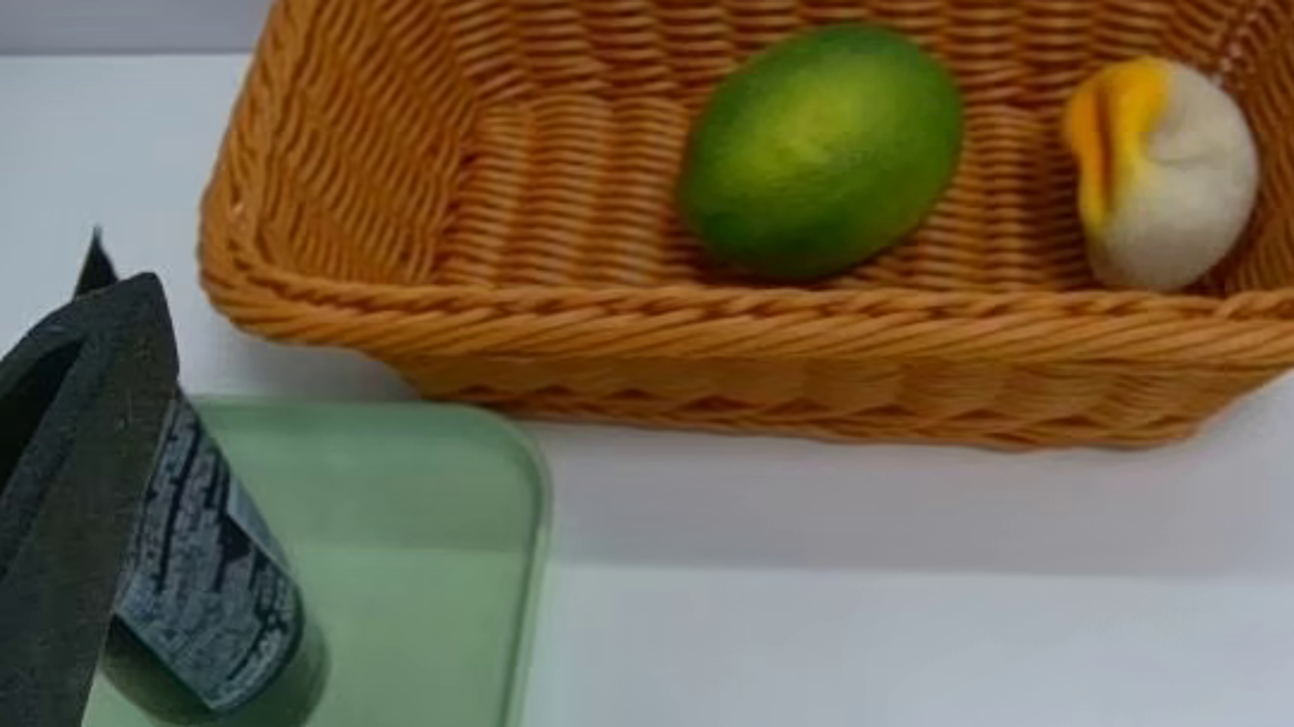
Width-wise, the green fruit near (x=831, y=125) comes in at eight centimetres.
